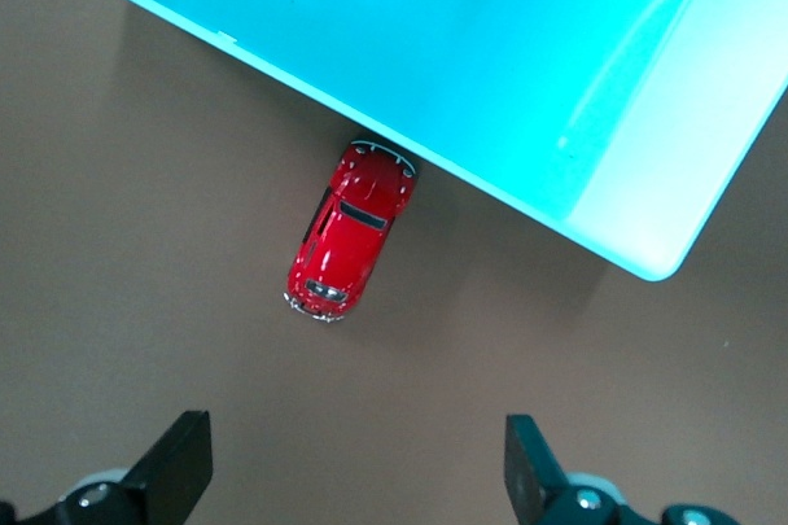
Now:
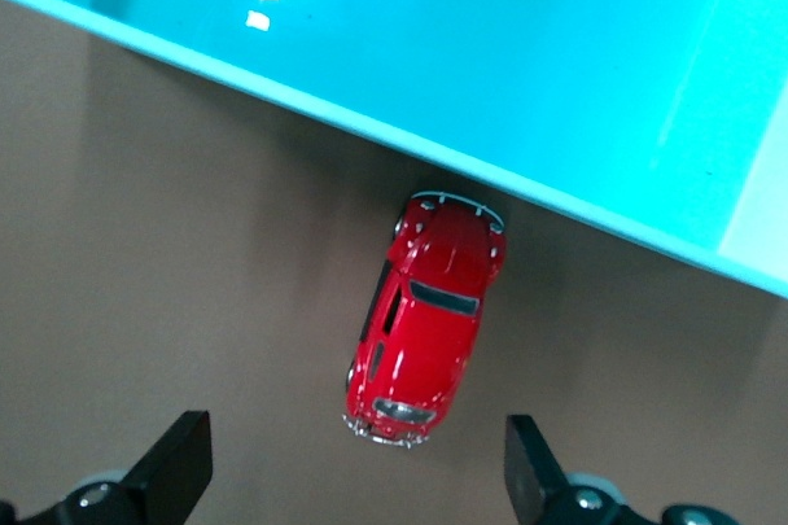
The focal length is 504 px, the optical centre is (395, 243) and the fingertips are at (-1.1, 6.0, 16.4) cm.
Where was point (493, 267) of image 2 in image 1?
[401, 200]
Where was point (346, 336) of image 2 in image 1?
[293, 237]
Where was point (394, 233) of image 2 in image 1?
[336, 167]
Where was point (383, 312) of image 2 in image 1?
[319, 221]
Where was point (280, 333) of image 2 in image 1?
[245, 229]
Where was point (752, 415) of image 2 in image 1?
[584, 338]
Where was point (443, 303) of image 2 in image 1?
[361, 219]
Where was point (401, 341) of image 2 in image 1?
[329, 242]
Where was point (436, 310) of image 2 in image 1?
[355, 223]
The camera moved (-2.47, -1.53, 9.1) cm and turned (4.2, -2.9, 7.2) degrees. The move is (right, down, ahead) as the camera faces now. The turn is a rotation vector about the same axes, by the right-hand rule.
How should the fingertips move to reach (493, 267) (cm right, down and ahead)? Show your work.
In image 1: (401, 200)
Lens distortion: small
With the camera's turn undone = (401, 200) rotated by (-4.2, 2.9, -7.2) degrees = (423, 235)
Shift in x = 423 - 493 = -70 px
Pixels from centre = 423 - 395 = 28 px
Depth = (focal length * move right - pixels from centre * move ahead) / shift = (504 * (-2.47) - 28 * 9.1) / (-70) = (-1244.88 - 254.8) / (-70) = -1499.68 / (-70) = 21.4 cm
Right of the camera = (x - centre x) * depth / focal length = (493 - 395) * 21.4 / 504 = 4.2 cm
Down from the camera = (y - centre y) * depth / focal length = (267 - 243) * 21.4 / 504 = 1.0 cm
Offset = (right, down, depth) - fingertips = (4.2, 1.0, 21.4) - (-1.1, 6.0, 16.4) = (5.3, -5.0, 5.0) cm
Is that point where the fingertips would close? no
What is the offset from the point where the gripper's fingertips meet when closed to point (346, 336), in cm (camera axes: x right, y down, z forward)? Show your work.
In image 1: (293, 237)
Lens distortion: small
With the camera's turn undone = (293, 237) rotated by (-4.2, 2.9, -7.2) degrees = (321, 285)
Shift in y = 285 - 336 = -51 px
Pixels from centre = 285 - 243 = 42 px
Depth = (focal length * move down - pixels from centre * move ahead) / shift = (504 * (-1.53) - 42 * 9.1) / (-51) = (-771.12 - 382.2) / (-51) = -1153.32 / (-51) = 22.6 cm
Right of the camera = (x - centre x) * depth / focal length = (346 - 395) * 22.6 / 504 = -2.2 cm
Down from the camera = (y - centre y) * depth / focal length = (336 - 243) * 22.6 / 504 = 4.2 cm
Offset = (right, down, depth) - fingertips = (-2.2, 4.2, 22.6) - (-1.1, 6.0, 16.4) = (-1.1, -1.8, 6.2) cm
Is that point where the fingertips would close? no
